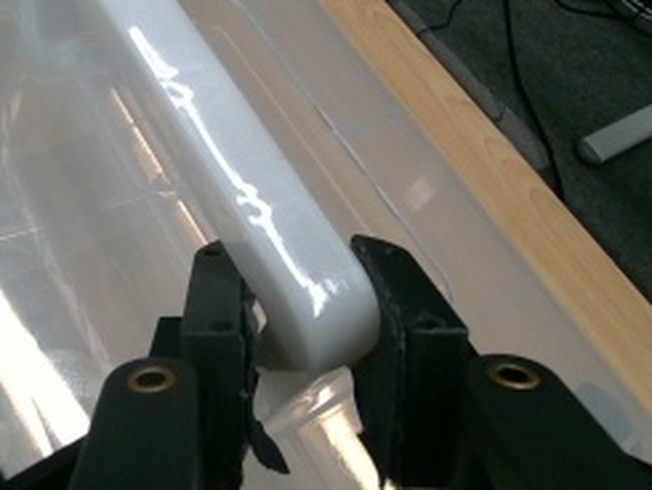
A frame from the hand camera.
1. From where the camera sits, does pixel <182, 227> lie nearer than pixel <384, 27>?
yep
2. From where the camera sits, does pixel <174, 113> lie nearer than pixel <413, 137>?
yep
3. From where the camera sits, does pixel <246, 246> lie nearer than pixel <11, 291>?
yep
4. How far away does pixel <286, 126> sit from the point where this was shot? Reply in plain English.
Around 391 millimeters.
